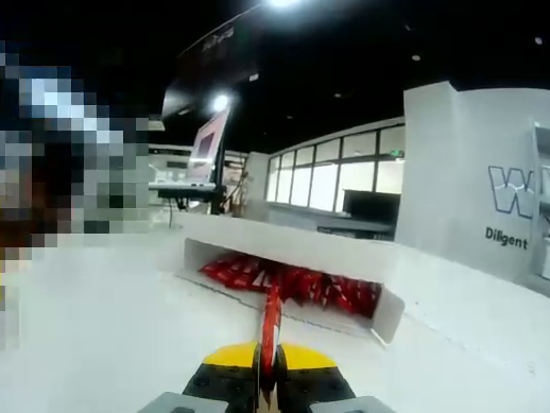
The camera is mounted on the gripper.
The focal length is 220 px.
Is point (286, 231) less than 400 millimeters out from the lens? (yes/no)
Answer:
yes
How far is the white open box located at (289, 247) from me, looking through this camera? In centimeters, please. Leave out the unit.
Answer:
22.2
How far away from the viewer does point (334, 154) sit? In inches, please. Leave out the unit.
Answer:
173.9
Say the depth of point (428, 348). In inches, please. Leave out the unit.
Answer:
5.3
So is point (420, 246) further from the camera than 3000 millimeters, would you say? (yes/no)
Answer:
no
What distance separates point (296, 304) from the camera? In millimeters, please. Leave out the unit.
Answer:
224
